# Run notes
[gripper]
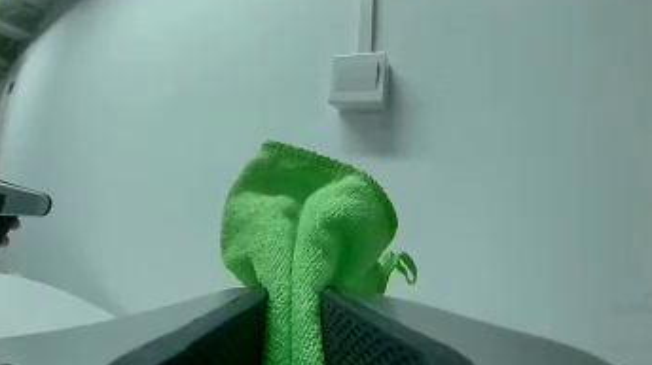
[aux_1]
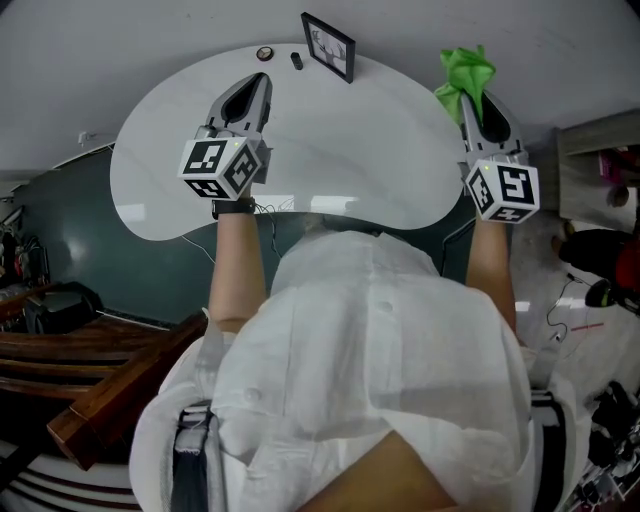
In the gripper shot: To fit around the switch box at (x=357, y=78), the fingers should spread 9.2 cm.
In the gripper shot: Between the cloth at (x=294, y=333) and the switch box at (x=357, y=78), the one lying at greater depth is the switch box.
